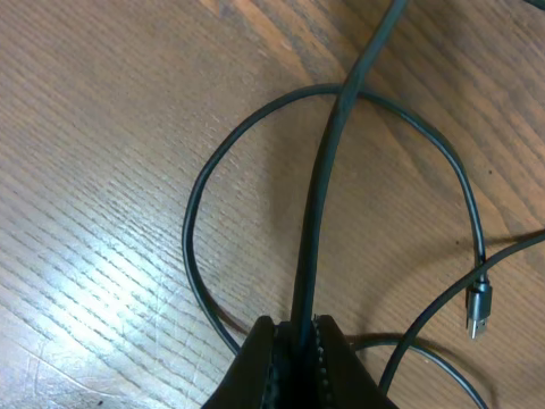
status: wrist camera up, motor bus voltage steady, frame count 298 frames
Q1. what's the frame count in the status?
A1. 298 frames

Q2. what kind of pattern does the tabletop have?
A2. It has a brown wood grain with fine streaks running diagonally.

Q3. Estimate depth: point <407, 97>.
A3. 7.7 in

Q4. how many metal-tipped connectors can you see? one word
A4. One

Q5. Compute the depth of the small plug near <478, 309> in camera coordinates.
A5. 8.1 in

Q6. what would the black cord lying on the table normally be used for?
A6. It's normally used to carry power or data between devices.

